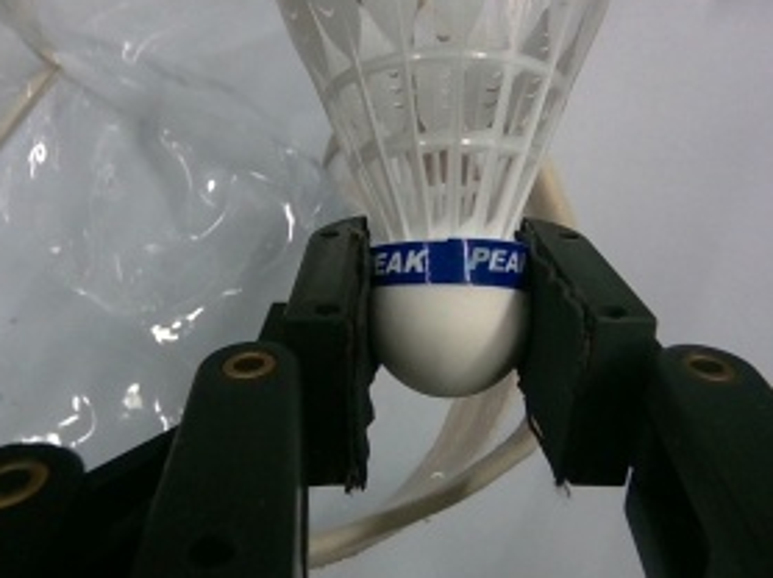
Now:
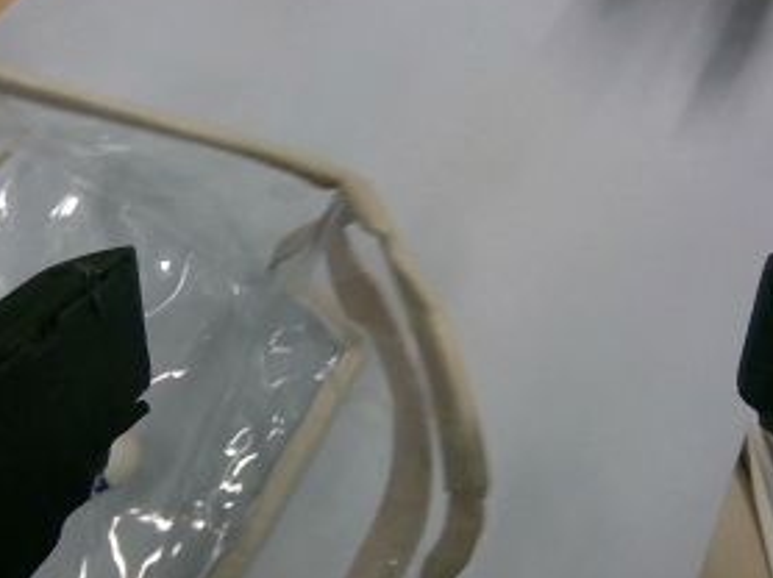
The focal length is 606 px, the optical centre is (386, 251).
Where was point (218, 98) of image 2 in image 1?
[245, 18]
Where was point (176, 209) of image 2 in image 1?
[216, 132]
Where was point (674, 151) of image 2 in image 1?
[720, 32]
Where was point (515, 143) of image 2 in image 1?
hidden
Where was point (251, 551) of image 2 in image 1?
hidden
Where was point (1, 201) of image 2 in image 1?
[40, 141]
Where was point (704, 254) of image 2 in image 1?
[760, 134]
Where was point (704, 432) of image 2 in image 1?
[771, 309]
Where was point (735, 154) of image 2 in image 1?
out of view
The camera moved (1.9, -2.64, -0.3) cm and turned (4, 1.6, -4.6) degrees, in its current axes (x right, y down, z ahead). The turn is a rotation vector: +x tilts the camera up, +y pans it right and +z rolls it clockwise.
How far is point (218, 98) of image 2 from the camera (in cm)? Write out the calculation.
Same point in image 1: (245, 18)
Lens distortion: small
Corrected for the turn = (245, 18) rotated by (-4, -1.6, 4.6) degrees = (248, 53)
Disparity in y = 53 - 98 = -45 px
Pixels from centre = 53 - 251 = -198 px
Depth = (focal length * move down - pixels from centre * move ahead) / disparity = (606 * (-2.64) - (-198) * (-0.3)) / (-45) = (-1599.84 - 59.4) / (-45) = -1659.24 / (-45) = 36.9 cm
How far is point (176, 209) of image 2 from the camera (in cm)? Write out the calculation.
Same point in image 1: (216, 132)
Lens distortion: small
Corrected for the turn = (216, 132) rotated by (-4, -1.6, 4.6) degrees = (208, 161)
Disparity in y = 161 - 209 = -48 px
Pixels from centre = 161 - 251 = -90 px
Depth = (focal length * move down - pixels from centre * move ahead) / disparity = (606 * (-2.64) - (-90) * (-0.3)) / (-48) = (-1599.84 - 27) / (-48) = -1626.84 / (-48) = 33.9 cm
